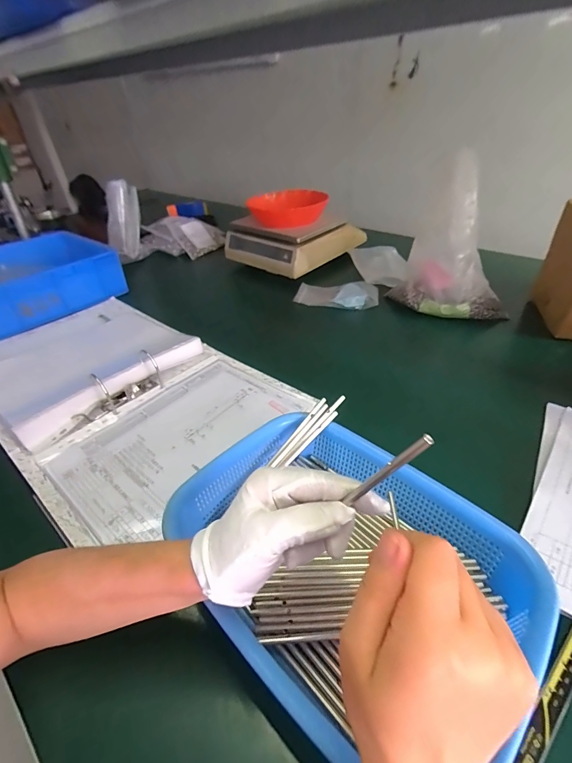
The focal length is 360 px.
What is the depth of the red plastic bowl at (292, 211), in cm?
95.0
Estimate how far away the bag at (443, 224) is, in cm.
67.5
